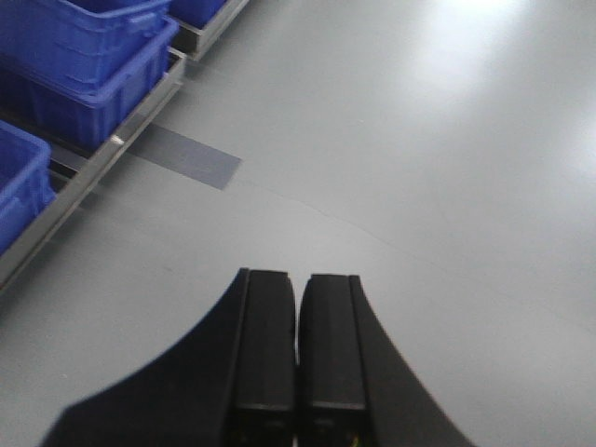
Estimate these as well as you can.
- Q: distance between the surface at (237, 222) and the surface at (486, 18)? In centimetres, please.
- The distance is about 178.9 cm.
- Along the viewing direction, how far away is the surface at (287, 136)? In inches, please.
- Close to 60.4 in.
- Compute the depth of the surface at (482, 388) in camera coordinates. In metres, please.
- That's 1.167 m.
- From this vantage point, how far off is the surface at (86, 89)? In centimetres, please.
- The surface at (86, 89) sits about 91.5 cm away.
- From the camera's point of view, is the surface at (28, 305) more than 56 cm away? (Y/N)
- Y
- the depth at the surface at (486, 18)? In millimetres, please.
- Its depth is about 2291 mm.
